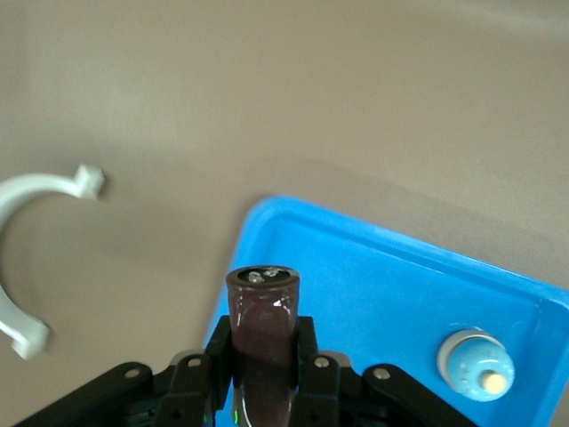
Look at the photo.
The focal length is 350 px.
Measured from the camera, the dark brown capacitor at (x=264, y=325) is 12.7 cm away.
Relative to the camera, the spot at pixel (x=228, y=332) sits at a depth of 14.4 cm.
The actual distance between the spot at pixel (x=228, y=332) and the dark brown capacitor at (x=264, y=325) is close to 2.4 cm.
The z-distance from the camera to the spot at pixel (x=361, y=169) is 33.6 cm.
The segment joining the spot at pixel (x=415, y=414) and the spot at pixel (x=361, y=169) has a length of 26.7 cm.
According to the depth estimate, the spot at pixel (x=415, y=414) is 9.1 cm from the camera.
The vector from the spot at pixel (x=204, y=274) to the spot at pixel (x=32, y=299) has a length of 18.5 cm.
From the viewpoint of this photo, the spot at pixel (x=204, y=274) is 35.1 cm away.
